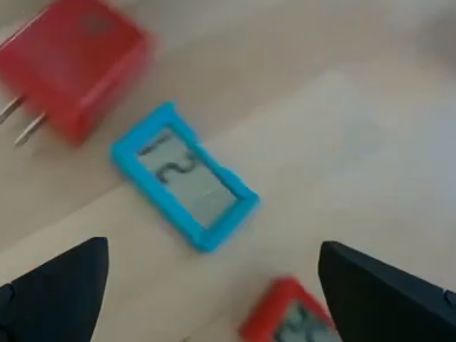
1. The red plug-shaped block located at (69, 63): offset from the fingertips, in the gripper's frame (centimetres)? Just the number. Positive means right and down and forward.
-5, -5, 6
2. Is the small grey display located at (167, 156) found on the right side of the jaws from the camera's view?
no
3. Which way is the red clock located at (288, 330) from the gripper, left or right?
right
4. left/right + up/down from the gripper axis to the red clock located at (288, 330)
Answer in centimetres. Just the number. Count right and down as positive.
4, 6
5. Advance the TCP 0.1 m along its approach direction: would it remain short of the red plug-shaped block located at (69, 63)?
no
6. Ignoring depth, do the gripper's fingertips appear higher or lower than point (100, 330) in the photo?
higher
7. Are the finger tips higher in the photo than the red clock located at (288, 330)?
yes
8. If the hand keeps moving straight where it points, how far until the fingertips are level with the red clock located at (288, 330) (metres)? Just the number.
0.04
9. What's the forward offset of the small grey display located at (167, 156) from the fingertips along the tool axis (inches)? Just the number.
3
